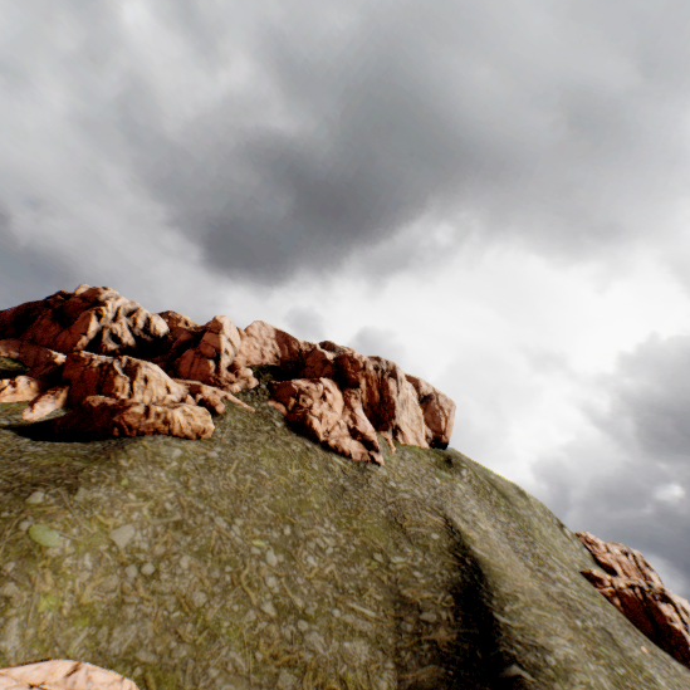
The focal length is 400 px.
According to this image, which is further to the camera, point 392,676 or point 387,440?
point 387,440

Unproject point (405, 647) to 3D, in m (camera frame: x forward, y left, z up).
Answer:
(22.54, -3.30, -16.42)

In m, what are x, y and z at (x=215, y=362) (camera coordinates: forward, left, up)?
(49.74, 15.81, -2.20)

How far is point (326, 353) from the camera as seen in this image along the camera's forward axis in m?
57.9

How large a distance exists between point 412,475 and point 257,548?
25587 millimetres

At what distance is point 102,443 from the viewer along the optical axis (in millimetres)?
29531

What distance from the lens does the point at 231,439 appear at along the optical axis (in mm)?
37171

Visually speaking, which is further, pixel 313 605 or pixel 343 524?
pixel 343 524

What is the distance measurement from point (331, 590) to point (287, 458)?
14799mm

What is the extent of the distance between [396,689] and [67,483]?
66.3 feet

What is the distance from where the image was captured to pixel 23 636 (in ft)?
52.4

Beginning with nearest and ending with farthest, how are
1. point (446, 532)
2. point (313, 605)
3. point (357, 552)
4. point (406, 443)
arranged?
point (313, 605) → point (357, 552) → point (446, 532) → point (406, 443)

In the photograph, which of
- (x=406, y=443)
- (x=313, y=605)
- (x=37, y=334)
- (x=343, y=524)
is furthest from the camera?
(x=406, y=443)

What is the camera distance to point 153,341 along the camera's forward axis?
54767 mm

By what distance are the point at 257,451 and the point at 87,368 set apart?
1812 centimetres

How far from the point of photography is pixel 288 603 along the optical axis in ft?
76.7

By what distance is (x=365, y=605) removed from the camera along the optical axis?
2526 cm

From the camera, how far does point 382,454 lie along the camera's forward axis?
50.6 m

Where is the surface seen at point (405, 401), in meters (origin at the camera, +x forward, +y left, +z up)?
(61.41, -9.23, -8.66)

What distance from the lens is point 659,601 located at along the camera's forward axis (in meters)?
43.9

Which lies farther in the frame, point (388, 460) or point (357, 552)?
point (388, 460)

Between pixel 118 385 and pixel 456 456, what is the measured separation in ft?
154

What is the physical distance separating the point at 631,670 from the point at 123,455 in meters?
39.9
